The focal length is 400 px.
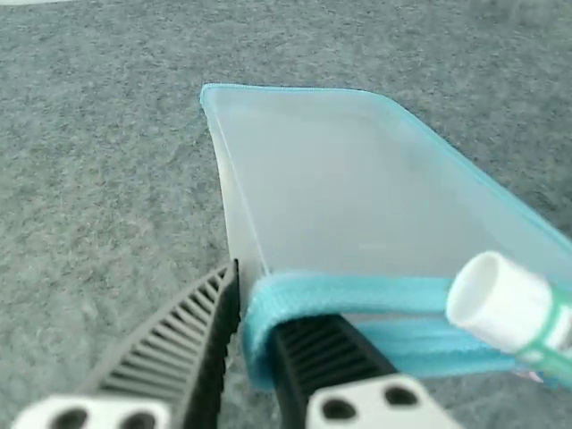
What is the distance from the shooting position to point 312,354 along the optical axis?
9.0 cm

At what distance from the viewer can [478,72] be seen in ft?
1.016

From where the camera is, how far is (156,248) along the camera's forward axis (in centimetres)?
22.4

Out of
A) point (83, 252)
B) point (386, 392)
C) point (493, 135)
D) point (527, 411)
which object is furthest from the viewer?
point (493, 135)

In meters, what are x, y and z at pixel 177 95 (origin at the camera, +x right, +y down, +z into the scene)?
(-0.078, -0.087, 0.291)

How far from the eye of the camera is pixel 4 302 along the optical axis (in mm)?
204

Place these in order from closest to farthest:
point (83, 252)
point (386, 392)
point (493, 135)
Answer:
1. point (386, 392)
2. point (83, 252)
3. point (493, 135)

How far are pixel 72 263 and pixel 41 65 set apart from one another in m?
0.178

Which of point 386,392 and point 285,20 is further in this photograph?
point 285,20

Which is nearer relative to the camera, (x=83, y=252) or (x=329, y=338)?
(x=329, y=338)

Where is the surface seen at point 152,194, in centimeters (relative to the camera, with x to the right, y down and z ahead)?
(-8.0, -1.3, 24.4)

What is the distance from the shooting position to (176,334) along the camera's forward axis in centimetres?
9.4

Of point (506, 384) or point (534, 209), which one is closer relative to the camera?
point (506, 384)

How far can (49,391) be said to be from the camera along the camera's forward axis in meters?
0.182

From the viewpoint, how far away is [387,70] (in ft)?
1.020

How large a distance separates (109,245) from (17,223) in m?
0.056

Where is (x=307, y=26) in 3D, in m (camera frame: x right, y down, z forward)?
(0.019, -0.159, 0.339)

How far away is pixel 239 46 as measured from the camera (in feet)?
1.059

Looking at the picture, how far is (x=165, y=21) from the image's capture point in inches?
13.37

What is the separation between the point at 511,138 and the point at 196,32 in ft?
0.830

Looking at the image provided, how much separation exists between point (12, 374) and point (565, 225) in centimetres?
30.2

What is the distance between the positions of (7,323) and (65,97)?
0.163 metres

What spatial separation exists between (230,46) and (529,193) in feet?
0.791
